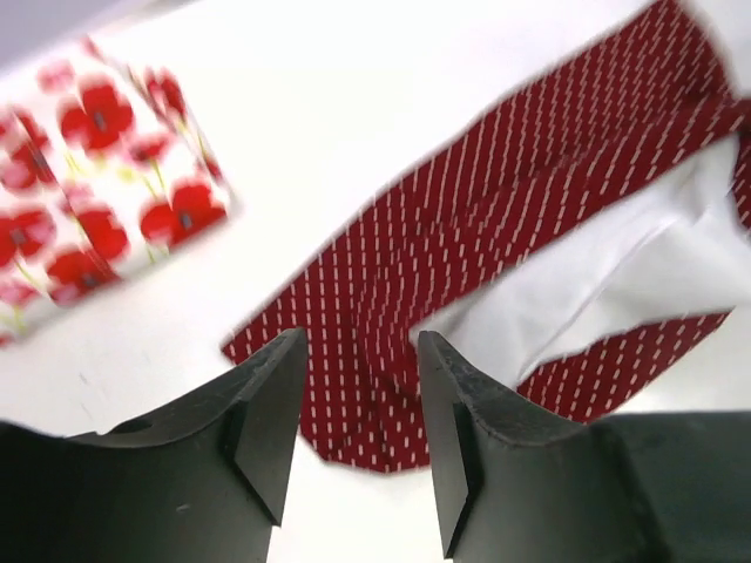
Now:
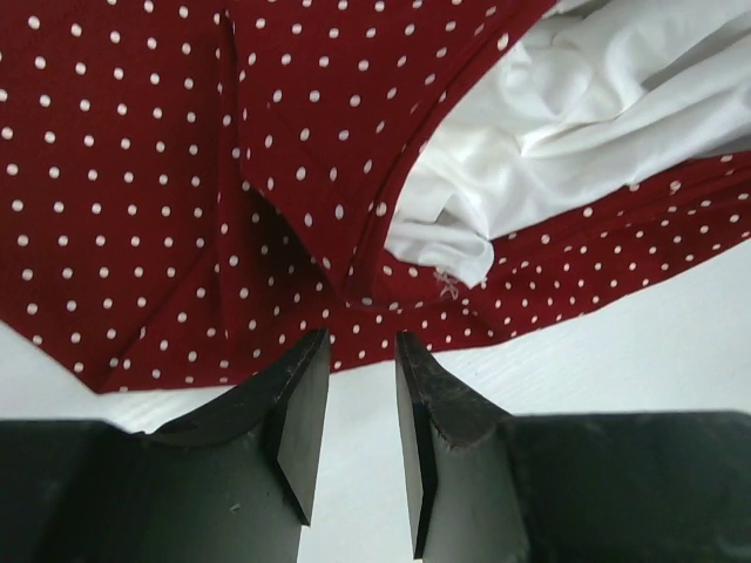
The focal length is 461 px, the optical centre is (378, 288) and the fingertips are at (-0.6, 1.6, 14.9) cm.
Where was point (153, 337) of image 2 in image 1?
[355, 440]
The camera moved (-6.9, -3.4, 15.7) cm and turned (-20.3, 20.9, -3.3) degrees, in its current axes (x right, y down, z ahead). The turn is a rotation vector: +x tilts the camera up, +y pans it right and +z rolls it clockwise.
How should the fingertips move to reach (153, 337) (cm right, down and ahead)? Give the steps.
Match in image 1: (355, 440)
Lens distortion: small
Corrected for the turn = (355, 440) rotated by (20.3, -20.9, 3.3) degrees = (175, 269)
Disparity in y = 269 − 337 = -68 px
Pixels from centre = 269 − 288 = -19 px
Depth = (focal length × move down − pixels from centre × move ahead) / disparity = (461 × (-3.4) − (-19) × 15.7) / (-68) = (-1567.4 − (-298.3)) / (-68) = -1269.1 / (-68) = 18.7 cm
Right of the camera = (x − centre x) × depth / focal length = (153 − 378) × 18.7 / 461 = -9.1 cm
Down from the camera = (y − centre y) × depth / focal length = (337 − 288) × 18.7 / 461 = 2.0 cm
From the fingertips = (right, down, depth) − fingertips = (-9.1, 2.0, 18.7) − (-0.6, 1.6, 14.9) = (-8.5, 0.4, 3.8) cm
Between the fingers? no
